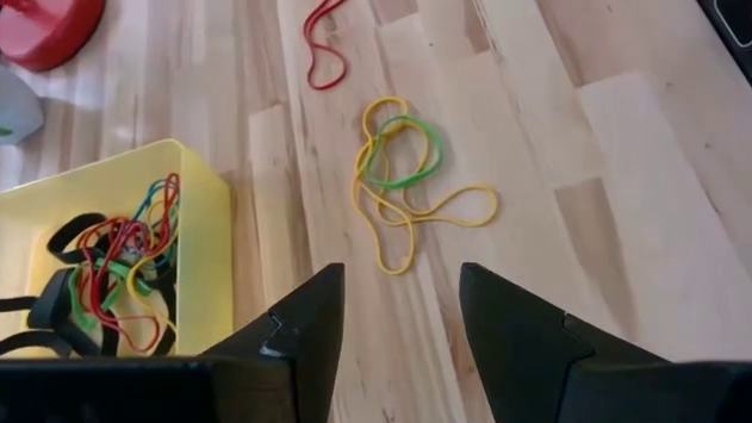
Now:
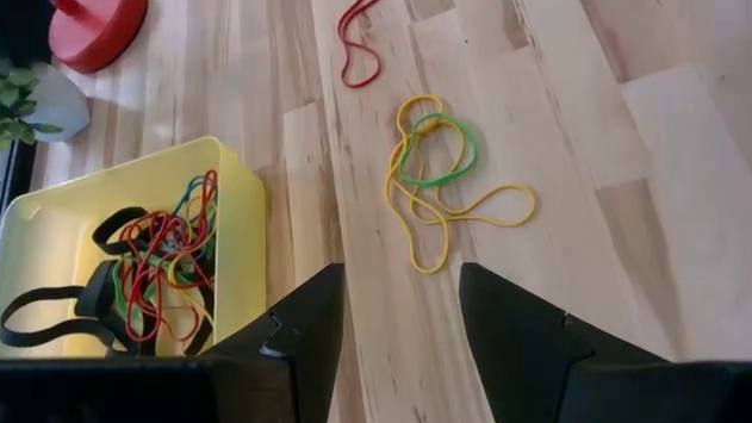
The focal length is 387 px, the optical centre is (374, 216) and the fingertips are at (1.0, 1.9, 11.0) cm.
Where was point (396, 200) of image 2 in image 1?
[362, 202]
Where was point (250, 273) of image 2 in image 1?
[216, 279]
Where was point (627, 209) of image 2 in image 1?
[583, 208]
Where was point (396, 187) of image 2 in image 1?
[362, 189]
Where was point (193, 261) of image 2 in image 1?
[155, 268]
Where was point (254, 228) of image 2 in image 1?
[219, 232]
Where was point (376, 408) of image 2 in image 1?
[344, 409]
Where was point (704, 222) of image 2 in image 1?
[654, 221]
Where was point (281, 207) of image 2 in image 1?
[247, 212]
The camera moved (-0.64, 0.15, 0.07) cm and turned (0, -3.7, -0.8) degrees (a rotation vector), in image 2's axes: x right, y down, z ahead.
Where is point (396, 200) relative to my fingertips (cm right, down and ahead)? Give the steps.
Same point in image 1: (362, 202)
Lens distortion: small
Without the rotation = (362, 202) rotated by (0, 3.7, 0.8) degrees = (387, 202)
Parallax in x = 387 - 396 = -9 px, too small to triangulate
Estimated depth ≈ 29.7 cm
Right of the camera = (x - centre x) × depth / focal length = (396 - 374) × 29.7 / 387 = 1.7 cm
Down from the camera = (y - centre y) × depth / focal length = (200 - 216) × 29.7 / 387 = -1.2 cm
Offset = (right, down, depth) - fingertips = (1.7, -1.2, 29.7) - (1.0, 1.9, 11.0) = (0.7, -3.1, 18.7) cm
Between the fingers? no
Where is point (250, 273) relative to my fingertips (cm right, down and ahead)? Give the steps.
Same point in image 1: (216, 279)
Lens distortion: small
Without the rotation = (216, 279) rotated by (0, 3.7, 0.8) degrees = (244, 276)
Parallax in x = 244 - 250 = -6 px, too small to triangulate
Estimated depth ≈ 29.7 cm
Right of the camera = (x - centre x) × depth / focal length = (250 - 374) × 29.7 / 387 = -9.5 cm
Down from the camera = (y - centre y) × depth / focal length = (273 - 216) × 29.7 / 387 = 4.4 cm
Offset = (right, down, depth) - fingertips = (-9.5, 4.4, 29.7) - (1.0, 1.9, 11.0) = (-10.5, 2.5, 18.7) cm
Between the fingers? no
